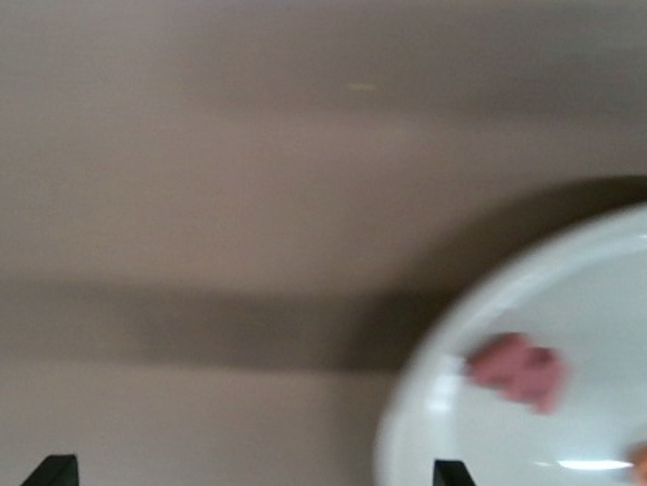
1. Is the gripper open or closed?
It is open
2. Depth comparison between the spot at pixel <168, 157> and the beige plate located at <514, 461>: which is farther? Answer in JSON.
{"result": "beige plate located at <514, 461>"}
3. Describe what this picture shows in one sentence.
A blurry view of a brownish-grey surface with part of a round white dish at the lower right, holding a reddish-pink item and a bit of something orange at the image's edge, with dark gripper tips along the bottom.
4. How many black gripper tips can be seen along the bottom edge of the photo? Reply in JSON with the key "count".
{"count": 2}
